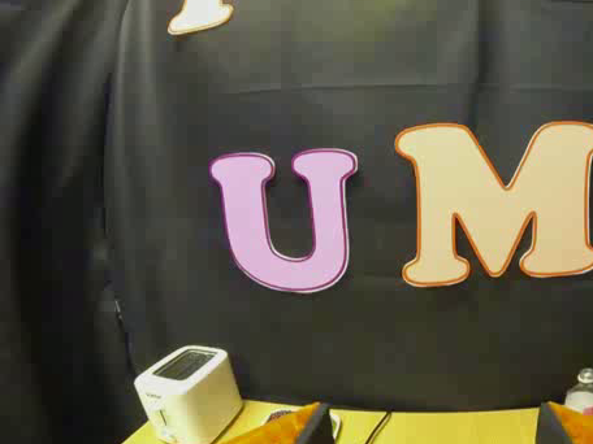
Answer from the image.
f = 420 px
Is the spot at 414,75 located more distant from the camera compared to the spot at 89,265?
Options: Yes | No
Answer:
No
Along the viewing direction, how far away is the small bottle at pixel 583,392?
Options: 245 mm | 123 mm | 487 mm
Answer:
487 mm
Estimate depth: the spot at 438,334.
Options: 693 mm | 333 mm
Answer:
693 mm
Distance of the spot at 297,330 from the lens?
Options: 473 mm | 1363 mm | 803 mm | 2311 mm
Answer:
803 mm
